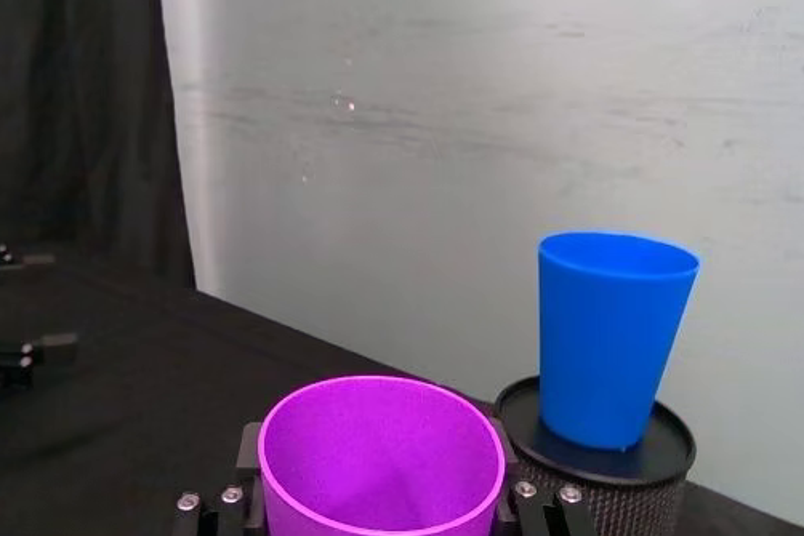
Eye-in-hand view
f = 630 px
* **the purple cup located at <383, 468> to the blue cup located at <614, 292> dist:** 12 centimeters
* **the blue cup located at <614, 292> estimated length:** 10 centimeters
